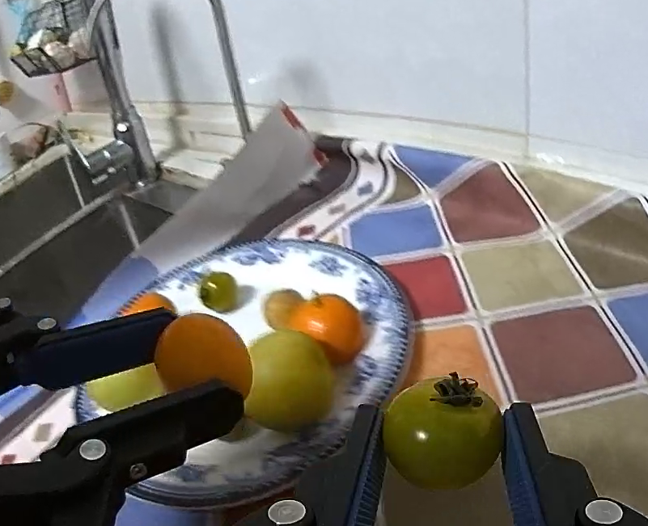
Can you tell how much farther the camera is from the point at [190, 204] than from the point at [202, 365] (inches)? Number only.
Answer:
10.1
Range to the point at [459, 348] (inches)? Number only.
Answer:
10.6
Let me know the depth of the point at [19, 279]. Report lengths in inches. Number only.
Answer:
21.0
